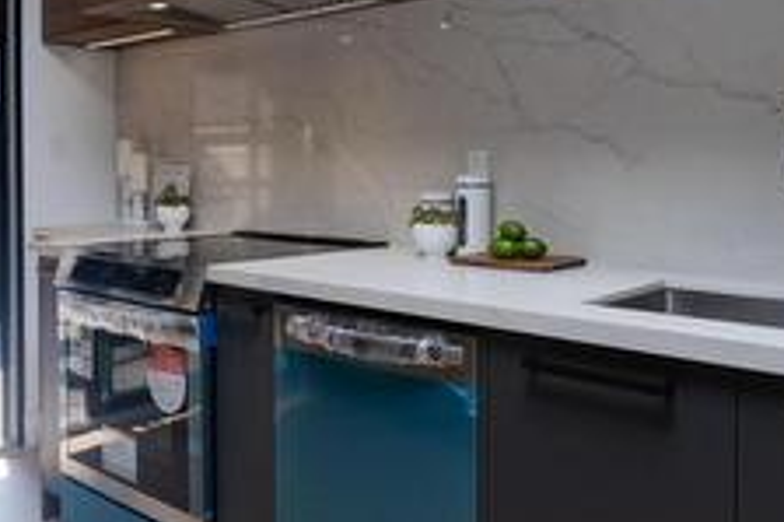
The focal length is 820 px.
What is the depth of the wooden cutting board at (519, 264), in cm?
189.9
